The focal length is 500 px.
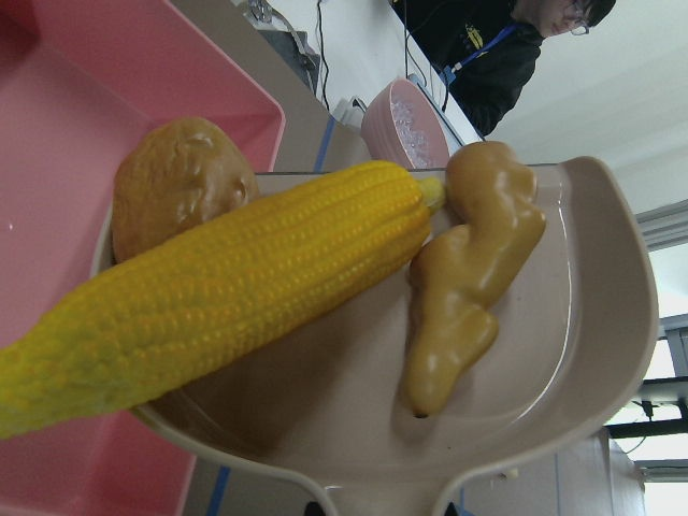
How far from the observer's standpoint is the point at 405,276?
215 mm

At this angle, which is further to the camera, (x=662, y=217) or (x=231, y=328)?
(x=662, y=217)

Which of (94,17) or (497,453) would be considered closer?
(497,453)

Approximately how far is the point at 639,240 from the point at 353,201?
125 mm

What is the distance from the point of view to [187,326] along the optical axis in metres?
0.132

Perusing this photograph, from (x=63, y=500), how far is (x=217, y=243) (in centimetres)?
25.4

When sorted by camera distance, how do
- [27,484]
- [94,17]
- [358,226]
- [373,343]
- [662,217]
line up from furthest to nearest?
[662,217], [94,17], [27,484], [373,343], [358,226]

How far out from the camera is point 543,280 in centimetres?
22.6

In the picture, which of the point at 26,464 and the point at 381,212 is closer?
the point at 381,212

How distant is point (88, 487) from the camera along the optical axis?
1.023 ft

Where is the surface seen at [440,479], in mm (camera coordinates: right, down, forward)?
(28, 63, 144)

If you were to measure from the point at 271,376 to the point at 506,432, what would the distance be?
0.307 ft

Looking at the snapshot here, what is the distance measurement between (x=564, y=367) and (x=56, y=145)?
0.354 m

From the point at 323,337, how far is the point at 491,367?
7.1cm

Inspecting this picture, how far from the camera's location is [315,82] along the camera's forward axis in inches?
33.73

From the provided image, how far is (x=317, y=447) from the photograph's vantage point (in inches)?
7.38

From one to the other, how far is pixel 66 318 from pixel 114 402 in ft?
0.081

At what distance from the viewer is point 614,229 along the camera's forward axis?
21.9 centimetres

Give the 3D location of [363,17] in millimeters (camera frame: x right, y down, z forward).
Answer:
(43, -542, 1113)

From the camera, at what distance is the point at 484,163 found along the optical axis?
0.223 m

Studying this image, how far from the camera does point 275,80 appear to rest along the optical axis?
59.4cm

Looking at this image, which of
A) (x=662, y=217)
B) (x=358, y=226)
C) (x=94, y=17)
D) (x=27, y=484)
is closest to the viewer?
(x=358, y=226)

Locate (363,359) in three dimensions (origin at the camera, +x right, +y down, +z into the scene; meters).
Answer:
(0.008, 0.041, 0.206)
